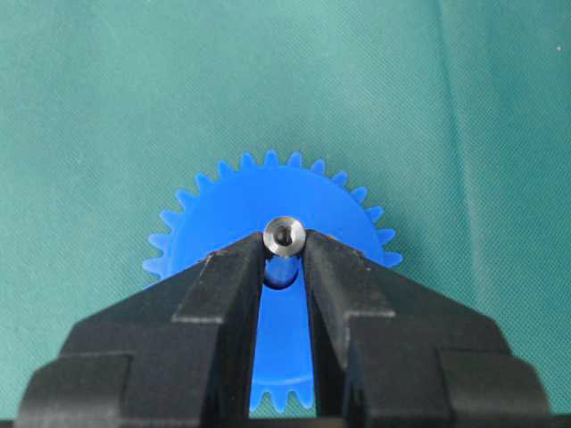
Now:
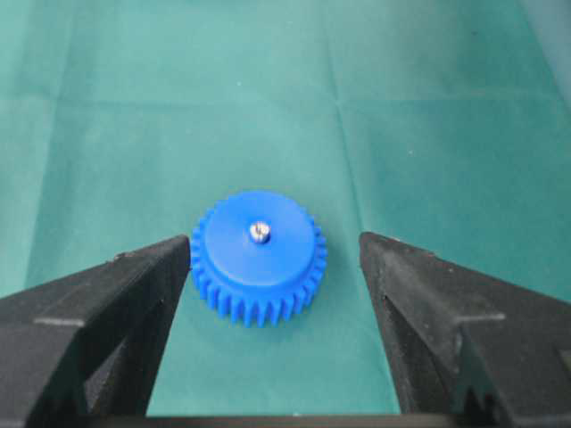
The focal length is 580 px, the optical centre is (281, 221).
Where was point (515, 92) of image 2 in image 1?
out of view
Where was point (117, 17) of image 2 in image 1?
out of view
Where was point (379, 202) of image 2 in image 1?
[498, 161]
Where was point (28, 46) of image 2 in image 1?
out of view
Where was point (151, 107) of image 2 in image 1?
out of view
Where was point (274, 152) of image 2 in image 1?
[307, 53]
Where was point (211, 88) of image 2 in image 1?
out of view
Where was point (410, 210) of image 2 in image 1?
[553, 178]
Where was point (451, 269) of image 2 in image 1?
on the gripper
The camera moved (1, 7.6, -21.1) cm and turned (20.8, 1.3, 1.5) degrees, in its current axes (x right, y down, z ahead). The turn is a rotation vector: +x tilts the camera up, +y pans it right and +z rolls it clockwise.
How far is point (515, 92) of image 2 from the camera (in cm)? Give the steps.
Match in image 1: out of view, so can't triangulate
Depth ≈ 53.4 cm
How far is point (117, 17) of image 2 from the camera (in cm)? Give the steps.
Match in image 1: out of view, so can't triangulate
Depth ≈ 53.7 cm
